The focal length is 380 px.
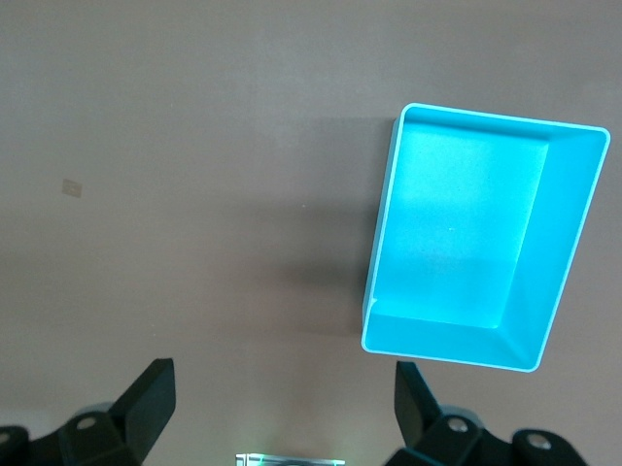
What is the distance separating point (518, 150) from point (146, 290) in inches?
23.74

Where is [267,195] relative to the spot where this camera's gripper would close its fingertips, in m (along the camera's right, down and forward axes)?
(-0.057, -0.118, 0.396)

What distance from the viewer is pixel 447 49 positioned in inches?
19.77

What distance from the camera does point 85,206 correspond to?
57.5 centimetres

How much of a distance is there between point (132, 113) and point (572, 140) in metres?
0.597

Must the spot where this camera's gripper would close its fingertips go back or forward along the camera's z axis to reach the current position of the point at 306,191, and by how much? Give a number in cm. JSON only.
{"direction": "forward", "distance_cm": 39.2}

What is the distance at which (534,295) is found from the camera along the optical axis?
0.515 metres

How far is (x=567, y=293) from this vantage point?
0.576 meters

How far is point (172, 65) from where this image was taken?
521 mm

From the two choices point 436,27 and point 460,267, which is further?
point 460,267

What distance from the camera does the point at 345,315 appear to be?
0.601 meters

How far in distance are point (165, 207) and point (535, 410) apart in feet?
2.266

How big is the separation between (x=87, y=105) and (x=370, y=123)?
40.8cm

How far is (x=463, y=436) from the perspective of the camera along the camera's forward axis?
0.327ft

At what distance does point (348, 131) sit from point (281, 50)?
0.142 m

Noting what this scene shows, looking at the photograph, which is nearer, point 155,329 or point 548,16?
point 548,16

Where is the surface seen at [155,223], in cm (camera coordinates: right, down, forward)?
(-24.4, -1.7, 57.7)

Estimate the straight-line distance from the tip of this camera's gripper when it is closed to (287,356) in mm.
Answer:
483

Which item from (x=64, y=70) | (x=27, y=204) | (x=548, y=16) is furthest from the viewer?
(x=27, y=204)

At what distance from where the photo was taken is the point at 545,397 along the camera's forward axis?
623mm

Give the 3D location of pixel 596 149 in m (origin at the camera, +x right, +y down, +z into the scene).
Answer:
(0.329, -0.099, 0.433)

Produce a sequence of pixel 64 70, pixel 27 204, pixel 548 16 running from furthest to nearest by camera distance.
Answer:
1. pixel 27 204
2. pixel 64 70
3. pixel 548 16

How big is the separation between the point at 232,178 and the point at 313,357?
318mm

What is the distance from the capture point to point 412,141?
0.532 m

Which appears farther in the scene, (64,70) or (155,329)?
(155,329)

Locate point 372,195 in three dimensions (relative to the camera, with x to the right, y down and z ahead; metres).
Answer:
(0.087, -0.057, 0.553)

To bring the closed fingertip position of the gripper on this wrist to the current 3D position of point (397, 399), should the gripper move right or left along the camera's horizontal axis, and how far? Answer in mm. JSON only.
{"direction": "right", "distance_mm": 43}
